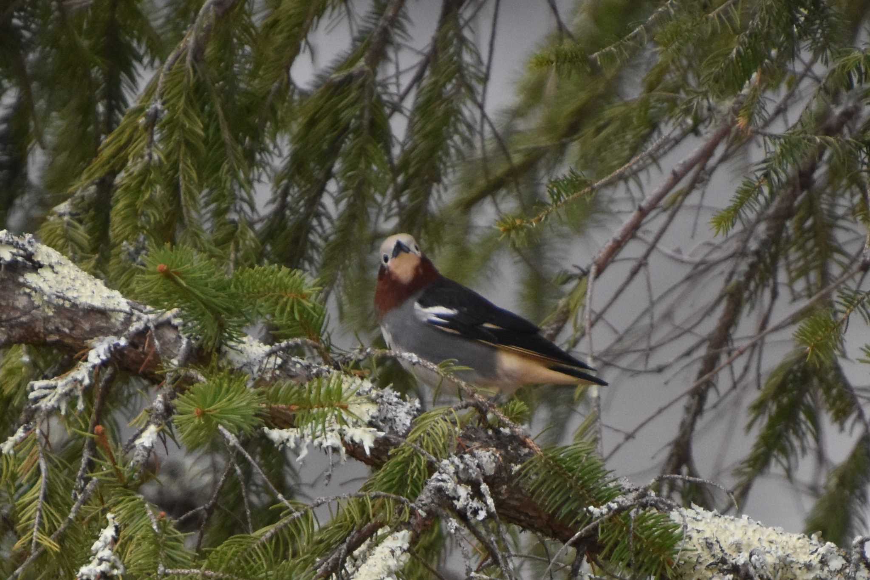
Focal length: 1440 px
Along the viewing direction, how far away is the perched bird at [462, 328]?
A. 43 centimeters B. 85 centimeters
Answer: B
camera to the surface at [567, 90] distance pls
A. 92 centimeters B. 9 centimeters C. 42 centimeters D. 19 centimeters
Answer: A
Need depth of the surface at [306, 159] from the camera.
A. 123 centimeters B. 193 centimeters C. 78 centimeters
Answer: C
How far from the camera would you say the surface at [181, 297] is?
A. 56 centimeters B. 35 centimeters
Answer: A
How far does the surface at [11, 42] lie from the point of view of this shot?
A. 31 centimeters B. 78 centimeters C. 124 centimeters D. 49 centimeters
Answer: B
